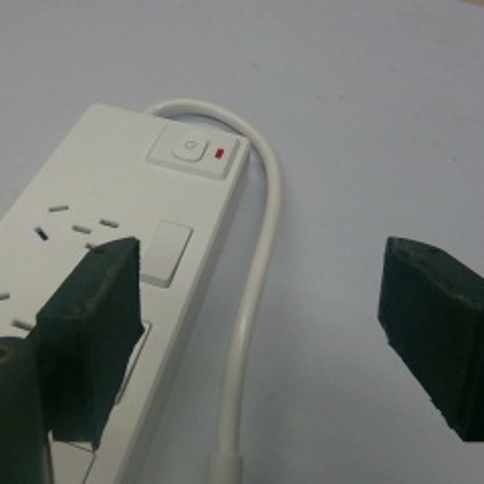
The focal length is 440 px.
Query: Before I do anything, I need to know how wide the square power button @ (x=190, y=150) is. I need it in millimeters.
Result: 36mm.
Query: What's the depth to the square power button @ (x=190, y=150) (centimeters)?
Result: 20.3cm.
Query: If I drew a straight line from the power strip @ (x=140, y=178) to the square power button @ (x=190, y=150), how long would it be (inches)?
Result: 1.1in.
